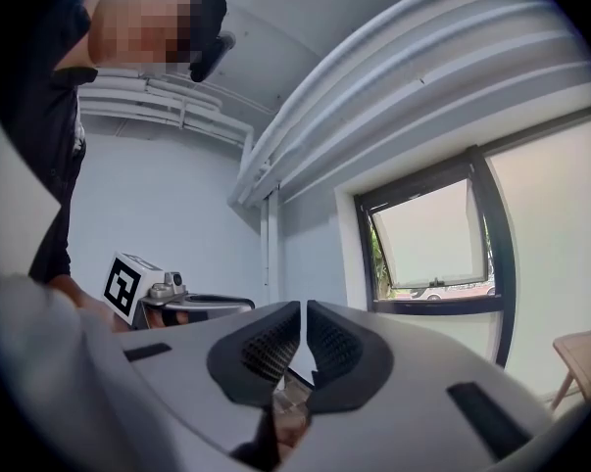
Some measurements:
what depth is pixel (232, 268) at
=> 5.2 feet
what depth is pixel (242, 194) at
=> 5.3 feet
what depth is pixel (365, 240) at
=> 3.6 feet
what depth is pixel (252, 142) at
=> 4.7 feet
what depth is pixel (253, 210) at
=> 6.1 feet
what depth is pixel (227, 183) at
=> 5.6 feet
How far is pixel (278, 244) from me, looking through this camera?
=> 5.2 feet
